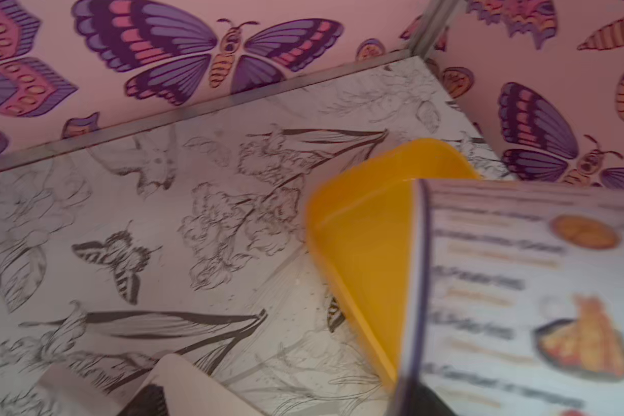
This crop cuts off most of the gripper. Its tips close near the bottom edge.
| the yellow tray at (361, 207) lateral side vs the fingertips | right |
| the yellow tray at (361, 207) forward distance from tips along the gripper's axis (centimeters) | 36.1 |
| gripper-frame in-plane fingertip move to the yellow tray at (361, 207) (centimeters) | right: 10.0 and down: 11.9 |
